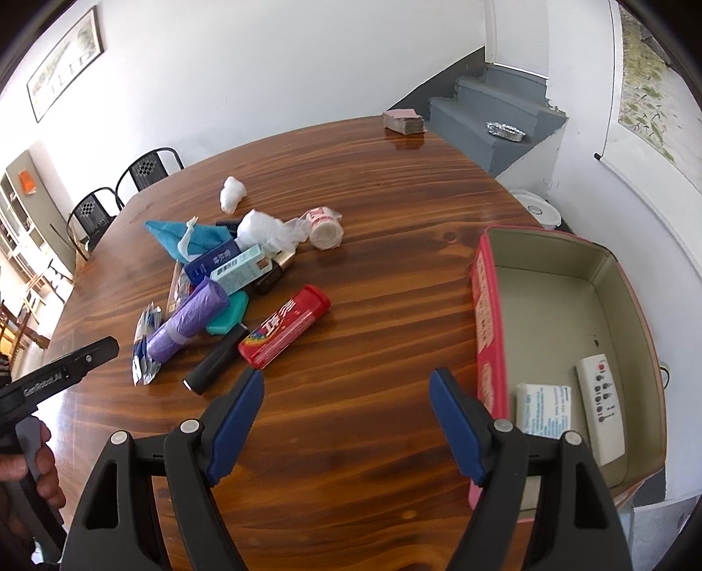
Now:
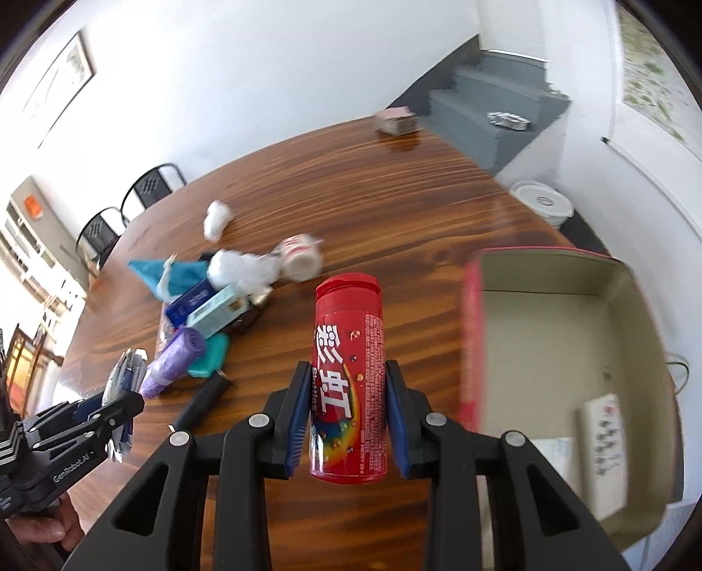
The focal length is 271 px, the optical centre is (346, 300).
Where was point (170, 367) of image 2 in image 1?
[191, 320]
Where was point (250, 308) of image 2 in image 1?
[274, 268]
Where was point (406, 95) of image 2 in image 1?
[407, 99]
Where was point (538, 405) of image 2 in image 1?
[540, 360]
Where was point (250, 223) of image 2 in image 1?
[263, 200]
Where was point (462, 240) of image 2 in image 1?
[467, 225]
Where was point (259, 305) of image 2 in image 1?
[283, 267]
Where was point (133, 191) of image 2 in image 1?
[128, 173]
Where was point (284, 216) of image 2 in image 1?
[299, 195]
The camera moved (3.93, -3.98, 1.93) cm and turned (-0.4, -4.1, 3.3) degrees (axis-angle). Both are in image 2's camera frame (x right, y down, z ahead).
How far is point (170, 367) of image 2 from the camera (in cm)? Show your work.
Match in image 1: (191, 320)
Lens distortion: too large to triangulate
Depth ≈ 22.1 cm
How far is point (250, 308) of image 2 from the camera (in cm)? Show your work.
Match in image 1: (274, 268)
Lens distortion: small
Without the rotation = (274, 268) rotated by (0.4, 4.1, -3.3) degrees = (293, 270)
Shift in x = 293 - 250 = 43 px
Pixels from centre = 293 - 346 = -53 px
Depth = (focal length * move right - pixels from centre * move ahead) / shift = (271 * 3.93 - (-53) * 1.93) / 43 = (1065.03 - (-102.29)) / 43 = 1167.32 / 43 = 27.1 cm
